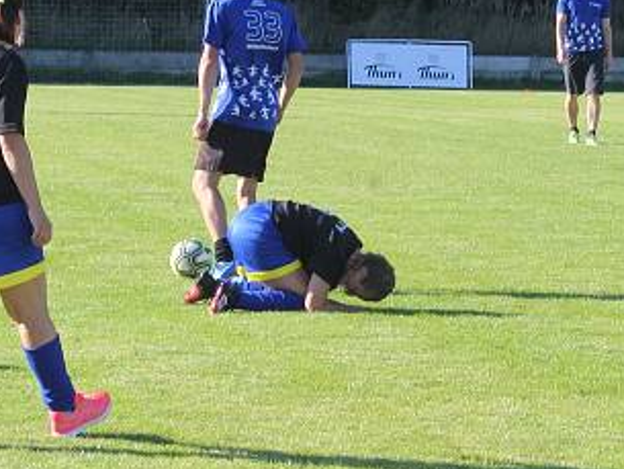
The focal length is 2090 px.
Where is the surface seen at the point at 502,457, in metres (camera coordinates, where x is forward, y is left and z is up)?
(7.91, -0.72, -0.84)

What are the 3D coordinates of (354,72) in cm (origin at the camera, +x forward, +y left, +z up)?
(4454, -91, 345)

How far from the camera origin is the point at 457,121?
96.5 ft

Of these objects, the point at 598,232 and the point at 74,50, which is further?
the point at 74,50

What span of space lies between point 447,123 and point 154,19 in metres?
17.9

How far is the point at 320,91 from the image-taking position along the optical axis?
40072mm

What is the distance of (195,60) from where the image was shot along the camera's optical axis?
1788 inches

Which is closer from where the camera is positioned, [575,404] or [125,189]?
[575,404]

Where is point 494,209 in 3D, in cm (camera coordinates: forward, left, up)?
(1684, -147, 20)

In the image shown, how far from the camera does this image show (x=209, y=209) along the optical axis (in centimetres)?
1230

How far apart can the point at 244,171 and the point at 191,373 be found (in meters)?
2.82

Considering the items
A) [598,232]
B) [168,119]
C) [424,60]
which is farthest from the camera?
[424,60]

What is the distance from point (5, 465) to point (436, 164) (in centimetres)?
1365

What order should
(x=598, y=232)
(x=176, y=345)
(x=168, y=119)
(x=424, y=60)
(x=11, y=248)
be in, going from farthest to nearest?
(x=424, y=60) → (x=168, y=119) → (x=598, y=232) → (x=176, y=345) → (x=11, y=248)

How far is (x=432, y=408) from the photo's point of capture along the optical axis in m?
8.82

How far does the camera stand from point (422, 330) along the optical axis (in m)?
10.8

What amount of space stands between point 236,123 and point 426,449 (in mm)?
4529

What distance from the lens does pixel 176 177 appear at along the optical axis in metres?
19.3

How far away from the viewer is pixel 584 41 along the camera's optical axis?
940 inches

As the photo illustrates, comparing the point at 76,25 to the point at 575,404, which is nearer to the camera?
the point at 575,404

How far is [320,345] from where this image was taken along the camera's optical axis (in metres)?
10.5

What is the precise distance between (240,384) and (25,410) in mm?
1078

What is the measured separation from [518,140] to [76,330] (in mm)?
15121
